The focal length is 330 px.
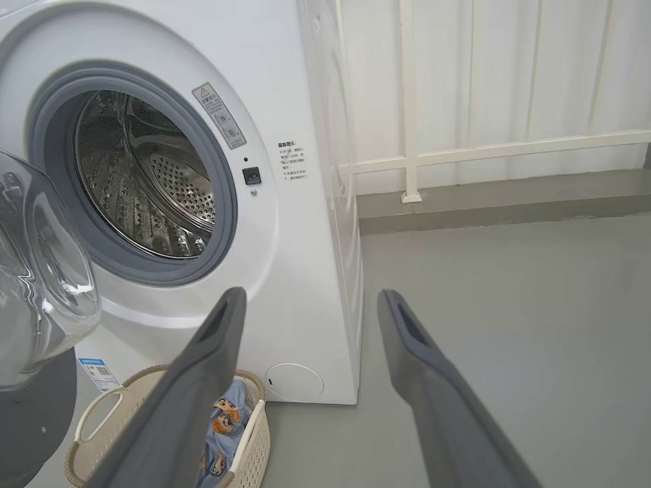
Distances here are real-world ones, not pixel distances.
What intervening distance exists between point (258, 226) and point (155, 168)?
1.476 ft

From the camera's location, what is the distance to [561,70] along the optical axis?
3.400 ft

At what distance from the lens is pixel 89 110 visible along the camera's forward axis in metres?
0.501

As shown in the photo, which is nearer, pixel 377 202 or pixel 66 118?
pixel 66 118

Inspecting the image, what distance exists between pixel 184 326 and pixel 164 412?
1.818 ft

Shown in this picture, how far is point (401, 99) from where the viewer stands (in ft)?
3.675

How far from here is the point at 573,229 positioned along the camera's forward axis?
112.0 centimetres

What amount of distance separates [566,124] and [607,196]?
0.265 meters

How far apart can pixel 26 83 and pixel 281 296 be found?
448 millimetres

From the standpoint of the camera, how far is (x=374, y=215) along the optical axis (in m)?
1.219

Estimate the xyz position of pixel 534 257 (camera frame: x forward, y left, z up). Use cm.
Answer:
(100.7, -60.2, -4.1)

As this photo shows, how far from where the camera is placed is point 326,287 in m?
0.477

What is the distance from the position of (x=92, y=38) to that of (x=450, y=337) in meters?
0.815

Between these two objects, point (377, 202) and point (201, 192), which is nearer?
point (201, 192)

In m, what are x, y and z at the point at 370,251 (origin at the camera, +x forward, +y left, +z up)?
(1.162, -0.150, -0.026)

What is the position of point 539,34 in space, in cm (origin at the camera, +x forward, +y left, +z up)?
(98.7, -61.9, 60.9)

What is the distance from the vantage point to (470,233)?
1.188 m

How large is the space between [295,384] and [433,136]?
37.65 inches

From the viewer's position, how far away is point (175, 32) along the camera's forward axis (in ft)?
1.111

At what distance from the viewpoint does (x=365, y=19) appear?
3.368 ft

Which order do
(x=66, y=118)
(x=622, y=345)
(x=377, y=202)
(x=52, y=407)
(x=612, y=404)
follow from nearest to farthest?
(x=52, y=407) < (x=66, y=118) < (x=612, y=404) < (x=622, y=345) < (x=377, y=202)

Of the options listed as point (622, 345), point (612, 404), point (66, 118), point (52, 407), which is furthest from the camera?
point (622, 345)

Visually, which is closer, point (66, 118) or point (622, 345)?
point (66, 118)
